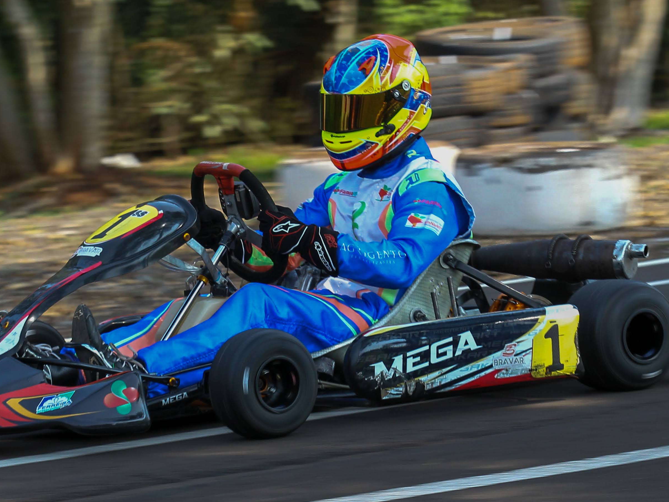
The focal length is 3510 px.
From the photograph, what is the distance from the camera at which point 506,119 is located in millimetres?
29855

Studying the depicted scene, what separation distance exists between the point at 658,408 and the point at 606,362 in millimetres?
440

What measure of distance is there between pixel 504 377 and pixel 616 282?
67cm

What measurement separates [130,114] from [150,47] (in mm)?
979

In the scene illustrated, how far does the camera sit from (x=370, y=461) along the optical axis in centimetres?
1277

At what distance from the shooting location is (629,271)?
15008 mm

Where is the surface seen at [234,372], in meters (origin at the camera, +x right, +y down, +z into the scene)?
(-0.37, 0.45, 13.02)

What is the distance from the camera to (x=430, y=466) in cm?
1252

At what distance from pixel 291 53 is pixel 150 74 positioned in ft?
13.1

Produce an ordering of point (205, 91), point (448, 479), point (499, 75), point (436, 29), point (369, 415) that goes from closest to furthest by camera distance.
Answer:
point (448, 479) < point (369, 415) < point (499, 75) < point (436, 29) < point (205, 91)

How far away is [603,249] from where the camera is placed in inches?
589

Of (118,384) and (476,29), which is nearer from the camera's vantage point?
(118,384)

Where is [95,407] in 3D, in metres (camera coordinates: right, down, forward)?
(-0.89, 0.58, 13.01)

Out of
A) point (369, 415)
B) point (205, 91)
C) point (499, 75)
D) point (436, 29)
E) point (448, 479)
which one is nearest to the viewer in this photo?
point (448, 479)

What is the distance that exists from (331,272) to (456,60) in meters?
15.8

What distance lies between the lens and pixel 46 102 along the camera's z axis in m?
35.6

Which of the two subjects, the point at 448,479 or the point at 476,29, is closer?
the point at 448,479

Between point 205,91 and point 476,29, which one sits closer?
point 476,29

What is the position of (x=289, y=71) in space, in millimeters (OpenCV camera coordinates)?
(-657, -2600, 51001)

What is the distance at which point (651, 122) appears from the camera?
44.1 m

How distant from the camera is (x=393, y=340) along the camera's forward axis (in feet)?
45.7

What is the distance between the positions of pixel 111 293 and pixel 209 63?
1023 inches

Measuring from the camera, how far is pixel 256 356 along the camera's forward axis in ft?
42.9
